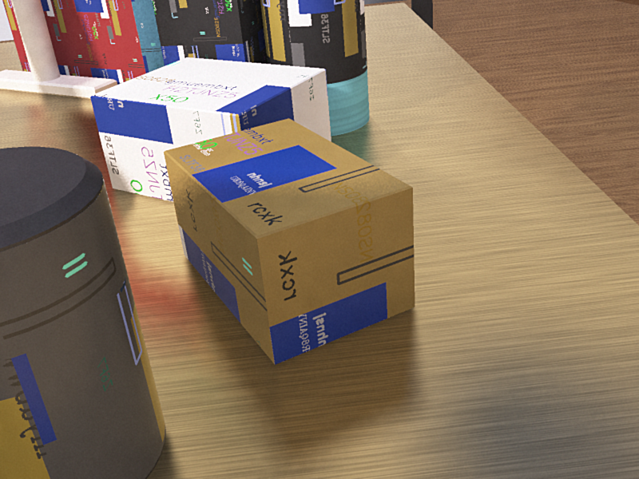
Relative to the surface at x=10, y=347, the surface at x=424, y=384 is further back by 0.088 metres.
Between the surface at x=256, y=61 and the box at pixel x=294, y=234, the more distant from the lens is the surface at x=256, y=61.
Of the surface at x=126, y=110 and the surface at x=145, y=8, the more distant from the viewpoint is the surface at x=145, y=8.
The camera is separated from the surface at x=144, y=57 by 0.632 metres.
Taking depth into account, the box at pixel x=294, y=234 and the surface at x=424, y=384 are 0.079 metres apart.
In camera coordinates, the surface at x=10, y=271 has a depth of 0.181 metres.
